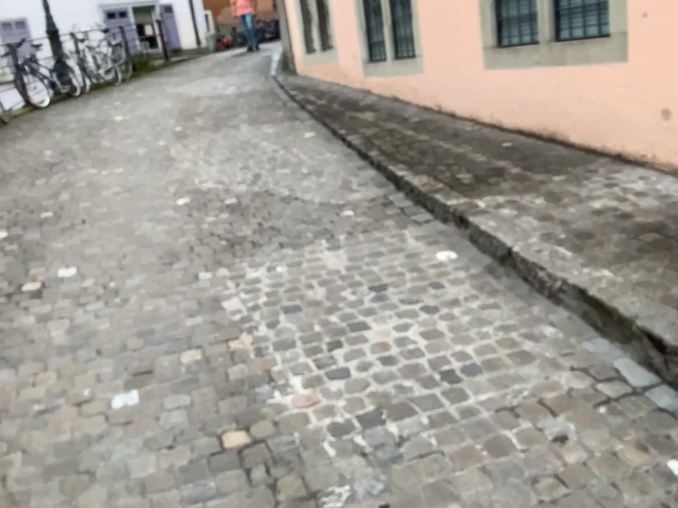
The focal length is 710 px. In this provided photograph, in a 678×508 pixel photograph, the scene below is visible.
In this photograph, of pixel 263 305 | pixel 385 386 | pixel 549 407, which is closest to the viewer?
pixel 549 407

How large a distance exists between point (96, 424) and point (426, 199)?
2532 millimetres

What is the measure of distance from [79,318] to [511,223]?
6.92 feet

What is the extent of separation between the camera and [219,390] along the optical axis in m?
2.58

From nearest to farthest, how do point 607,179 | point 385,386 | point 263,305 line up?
1. point 385,386
2. point 263,305
3. point 607,179

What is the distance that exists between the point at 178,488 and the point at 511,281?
5.87 feet

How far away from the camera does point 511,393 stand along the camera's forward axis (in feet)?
7.86

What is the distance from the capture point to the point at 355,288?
330cm

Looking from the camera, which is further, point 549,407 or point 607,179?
point 607,179

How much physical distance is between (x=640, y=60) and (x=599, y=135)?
578mm

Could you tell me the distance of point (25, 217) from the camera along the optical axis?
4.83 m

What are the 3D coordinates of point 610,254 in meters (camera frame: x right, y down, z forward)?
(1.15, 0.00, 3.04)

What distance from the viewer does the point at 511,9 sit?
4.93 metres

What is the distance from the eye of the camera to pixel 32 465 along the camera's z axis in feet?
7.41

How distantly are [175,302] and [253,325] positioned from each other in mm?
506

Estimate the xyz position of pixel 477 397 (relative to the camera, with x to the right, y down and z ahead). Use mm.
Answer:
(467, 483, 2394)

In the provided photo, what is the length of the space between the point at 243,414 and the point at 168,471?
344 millimetres

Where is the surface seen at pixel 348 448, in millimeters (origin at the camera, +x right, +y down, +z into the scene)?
(30, 606, 2202)

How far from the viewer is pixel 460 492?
198cm

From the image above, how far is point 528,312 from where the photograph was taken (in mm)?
2932

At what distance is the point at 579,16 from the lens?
4458mm

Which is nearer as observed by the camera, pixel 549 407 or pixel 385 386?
pixel 549 407
